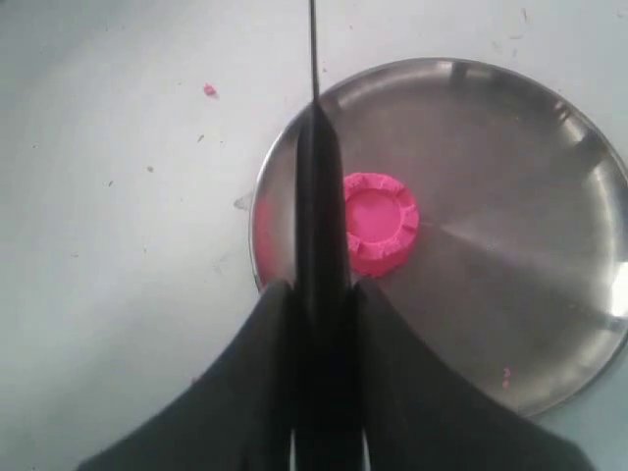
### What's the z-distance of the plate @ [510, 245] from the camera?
34.6 cm.

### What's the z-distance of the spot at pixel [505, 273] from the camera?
33.9 cm.

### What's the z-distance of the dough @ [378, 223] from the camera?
33.5 cm.

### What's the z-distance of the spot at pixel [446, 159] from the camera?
37.5 cm.

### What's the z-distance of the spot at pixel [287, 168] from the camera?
37.7 cm.

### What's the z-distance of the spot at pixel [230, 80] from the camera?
42.8 cm.

